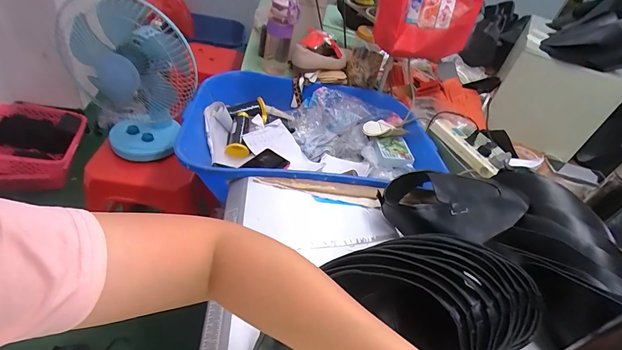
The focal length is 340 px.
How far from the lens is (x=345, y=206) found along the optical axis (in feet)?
2.162

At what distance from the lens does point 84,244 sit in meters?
0.219

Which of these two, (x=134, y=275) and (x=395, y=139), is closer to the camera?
(x=134, y=275)

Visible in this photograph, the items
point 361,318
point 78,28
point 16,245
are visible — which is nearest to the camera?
point 16,245

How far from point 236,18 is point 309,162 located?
1.884 metres

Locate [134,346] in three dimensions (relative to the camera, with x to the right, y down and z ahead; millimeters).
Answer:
(-557, 541, 1061)

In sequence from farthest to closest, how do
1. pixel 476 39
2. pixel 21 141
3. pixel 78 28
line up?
pixel 476 39
pixel 21 141
pixel 78 28

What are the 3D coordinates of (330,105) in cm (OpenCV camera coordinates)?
(6.0, -21.9, 105.2)

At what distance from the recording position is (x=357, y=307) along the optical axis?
0.845ft

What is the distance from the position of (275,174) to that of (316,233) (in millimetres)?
157

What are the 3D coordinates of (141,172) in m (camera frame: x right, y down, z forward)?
(-0.512, -0.008, 1.016)

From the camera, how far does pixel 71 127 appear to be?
150.2cm

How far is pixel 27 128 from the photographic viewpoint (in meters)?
1.428

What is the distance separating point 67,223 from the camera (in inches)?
8.74

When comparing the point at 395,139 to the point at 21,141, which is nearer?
the point at 395,139

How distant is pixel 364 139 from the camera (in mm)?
1001

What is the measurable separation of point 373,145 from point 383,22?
1.106 feet

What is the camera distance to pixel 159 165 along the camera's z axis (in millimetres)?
1013

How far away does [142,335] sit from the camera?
3.549 ft

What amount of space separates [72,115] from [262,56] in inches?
39.11

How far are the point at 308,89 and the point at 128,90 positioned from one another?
512 millimetres

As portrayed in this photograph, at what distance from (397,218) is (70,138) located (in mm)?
1430

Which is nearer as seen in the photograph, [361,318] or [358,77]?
[361,318]
